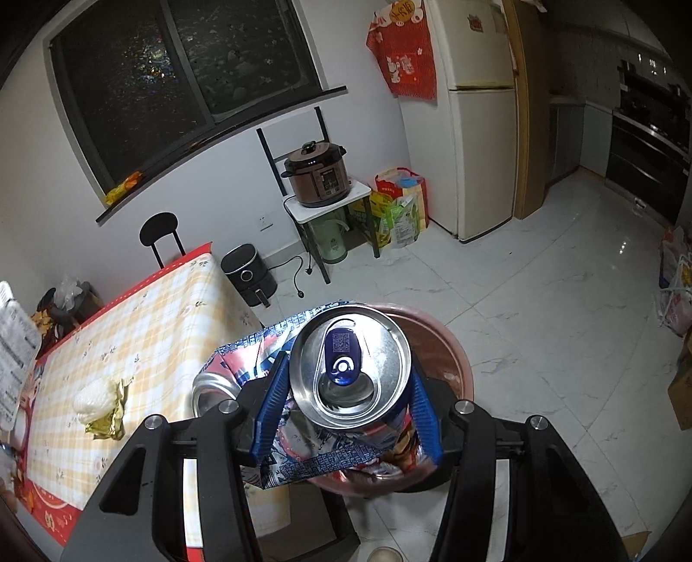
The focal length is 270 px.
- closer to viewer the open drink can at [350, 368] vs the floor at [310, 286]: The open drink can.
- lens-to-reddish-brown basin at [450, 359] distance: 31.1 cm.
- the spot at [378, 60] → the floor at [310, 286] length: 139.8 cm.
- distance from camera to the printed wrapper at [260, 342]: 14.1 cm.
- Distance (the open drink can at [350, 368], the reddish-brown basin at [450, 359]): 25.3 cm.
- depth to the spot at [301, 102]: 117.0 cm.
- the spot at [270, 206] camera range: 148.1 cm.
